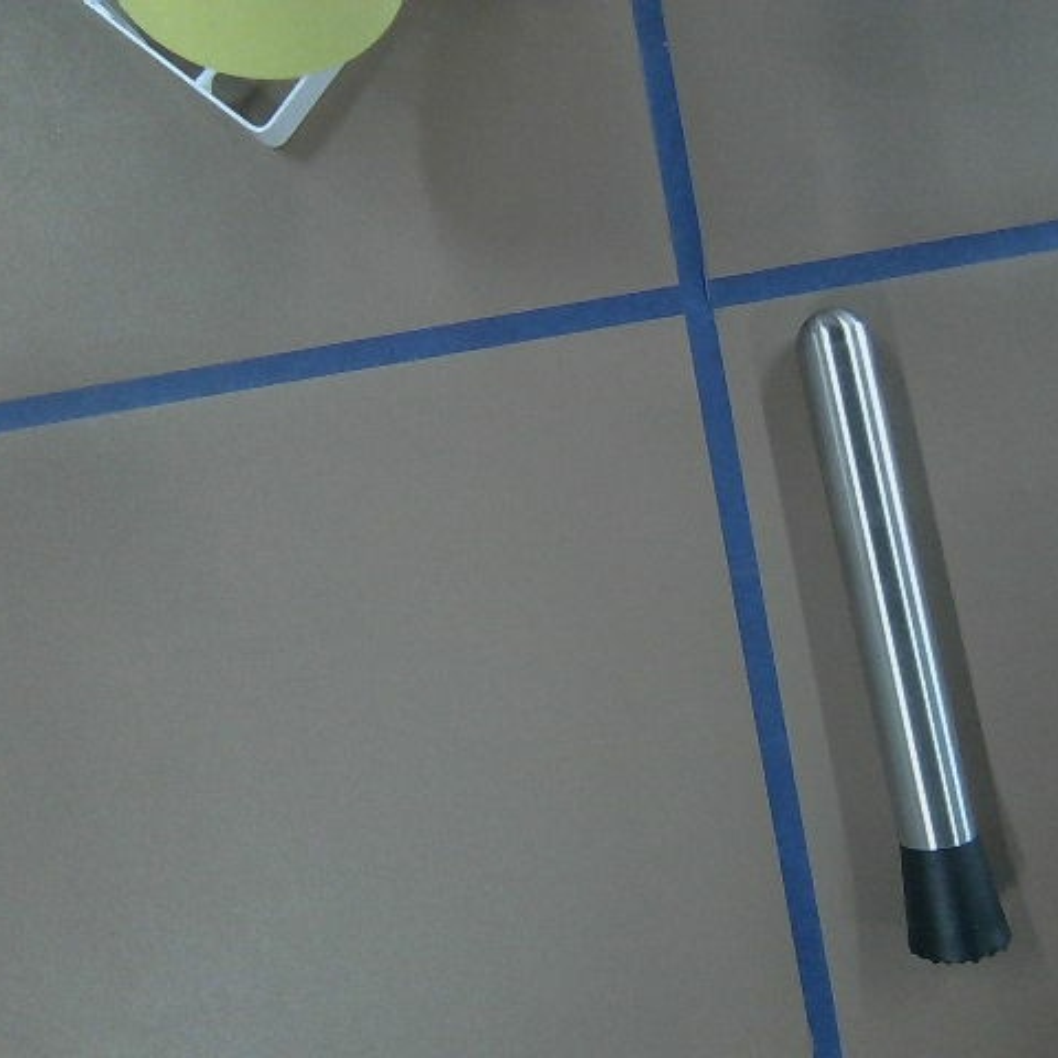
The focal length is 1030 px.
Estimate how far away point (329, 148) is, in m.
0.34
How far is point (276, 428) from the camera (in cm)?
34.1
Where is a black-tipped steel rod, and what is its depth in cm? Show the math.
Location: (893, 642)
Opposite edges: (843, 310), (963, 961)
Span in pixels = sqrt((963 - 843)**2 + (961 - 310)**2) = 662 px
True span ~ 20.9 cm
Distance = focal length * true span / span in pixels = 1030 * 20.9 / 662 = 32.5 cm
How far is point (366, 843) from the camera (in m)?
0.34
